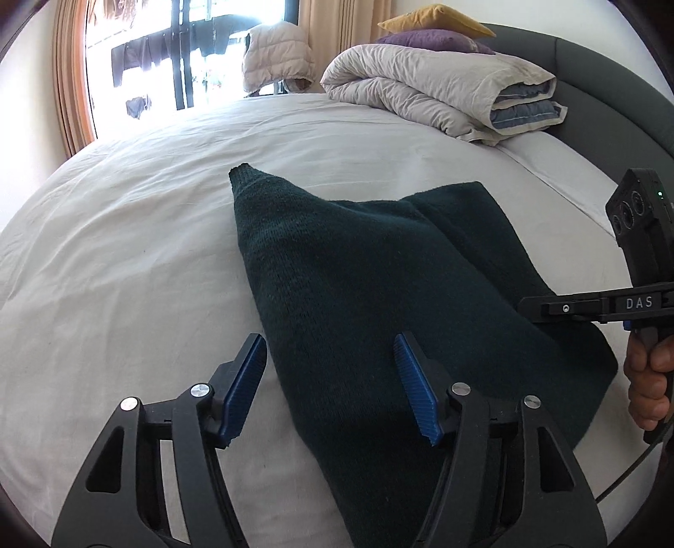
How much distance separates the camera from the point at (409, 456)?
Approx. 95 mm
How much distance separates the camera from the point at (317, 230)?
Approx. 175 mm
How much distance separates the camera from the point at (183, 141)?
Approx. 544 mm
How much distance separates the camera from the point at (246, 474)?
Approx. 106 mm
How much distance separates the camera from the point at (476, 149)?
Approx. 607 mm
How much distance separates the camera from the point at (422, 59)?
Approx. 610 mm
